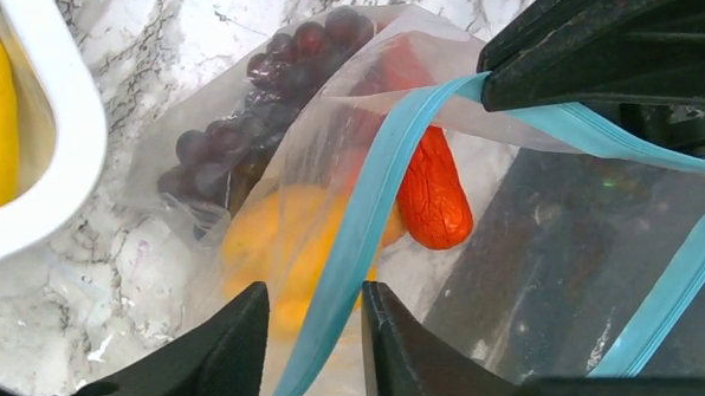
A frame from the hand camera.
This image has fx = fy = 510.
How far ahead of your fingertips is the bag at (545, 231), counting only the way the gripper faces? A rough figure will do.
about 20 centimeters

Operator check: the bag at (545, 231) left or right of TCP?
right

